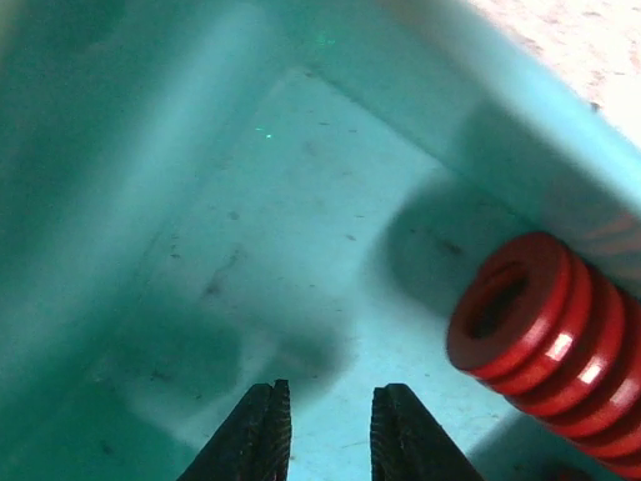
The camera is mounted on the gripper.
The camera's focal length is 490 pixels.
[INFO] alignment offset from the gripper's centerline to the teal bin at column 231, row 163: 2.1 cm left, 4.3 cm up
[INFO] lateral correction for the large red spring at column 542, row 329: right
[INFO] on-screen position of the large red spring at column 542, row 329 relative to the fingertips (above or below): above
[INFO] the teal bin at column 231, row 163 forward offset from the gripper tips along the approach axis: 2.3 cm
